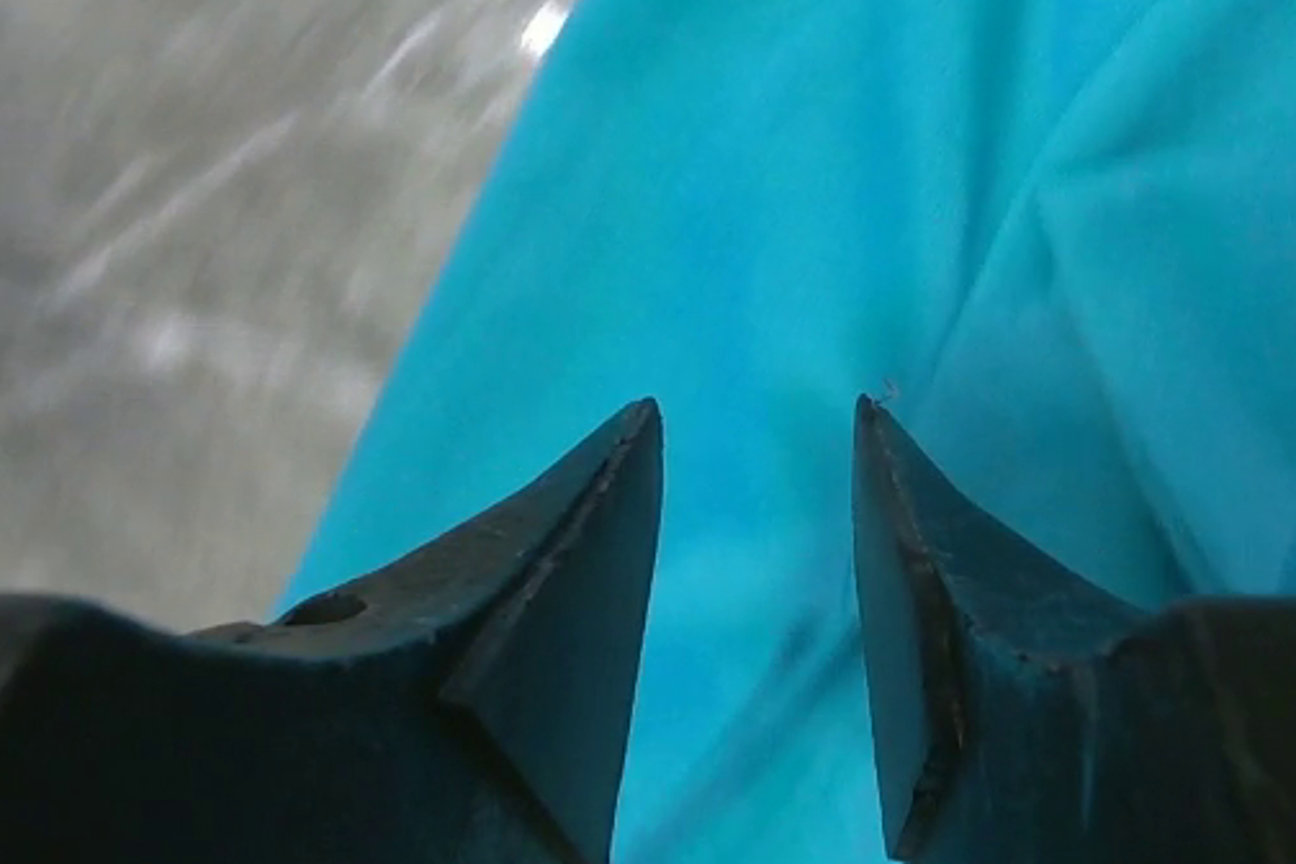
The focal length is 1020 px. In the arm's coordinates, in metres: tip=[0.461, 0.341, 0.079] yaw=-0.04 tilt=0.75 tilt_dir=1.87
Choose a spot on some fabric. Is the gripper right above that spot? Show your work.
Fabric: at (1073, 73)
Where the gripper would land: (828, 362)
Offset right in the picture ~ 0.041 m
Offset up in the picture ~ 0.052 m
Picture right, in the arm's axes = (cos(yaw), sin(yaw)) = (cos(-0.04), sin(-0.04)) = (0.999, -0.040)
Picture up, in the arm's axes = (-sin(yaw), cos(yaw)) = (0.040, 0.999)
Move = offset right * picture right + offset up * picture up = 0.041 * (0.999, -0.040) + 0.052 * (0.040, 0.999) = (0.043, 0.050) m
Goal = tip + move = (0.461, 0.341) + (0.043, 0.050) = (0.504, 0.391) m
Length of the move = sqrt(0.043**2 + 0.050**2) = 0.066 m
Lined up (within 0.02 m)? 0.066 >= 0.02, so no
